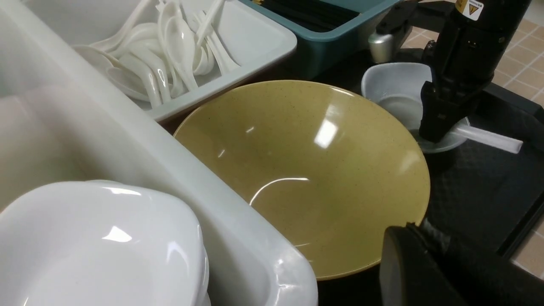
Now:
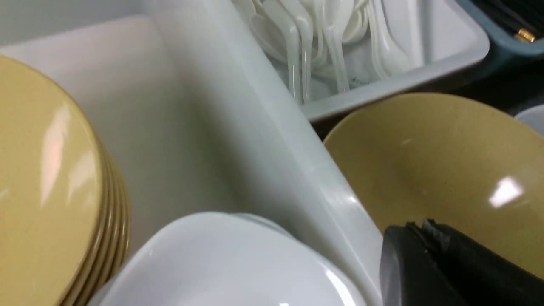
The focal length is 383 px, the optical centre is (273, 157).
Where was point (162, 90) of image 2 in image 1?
[38, 149]
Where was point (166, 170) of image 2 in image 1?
hidden
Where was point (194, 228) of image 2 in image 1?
[43, 198]
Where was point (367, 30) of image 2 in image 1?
[214, 61]
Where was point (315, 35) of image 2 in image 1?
[169, 73]
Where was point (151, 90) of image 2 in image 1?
[27, 152]
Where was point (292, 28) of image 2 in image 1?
[146, 70]
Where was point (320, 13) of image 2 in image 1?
[168, 55]
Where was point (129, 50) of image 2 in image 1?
[2, 126]
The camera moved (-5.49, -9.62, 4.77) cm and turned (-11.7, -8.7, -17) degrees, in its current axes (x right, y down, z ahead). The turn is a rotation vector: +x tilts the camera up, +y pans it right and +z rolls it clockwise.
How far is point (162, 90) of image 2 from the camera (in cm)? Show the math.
Match in image 1: (38, 149)
Lens distortion: small
With the camera's turn undone = (38, 149) rotated by (11.7, 8.7, 17) degrees = (126, 15)
Disparity in y = 15 − 90 = -75 px
Pixels from centre = 15 − 157 = -142 px
Depth = (focal length × move down − pixels from centre × move ahead) / disparity = (383 × (-9.62) − (-142) × 4.77) / (-75) = (-3684.46 − (-677.34)) / (-75) = -3007.12 / (-75) = 40.1 cm
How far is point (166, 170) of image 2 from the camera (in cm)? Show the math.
Match in image 1: hidden, so can't triangulate
Depth ≈ 35.8 cm
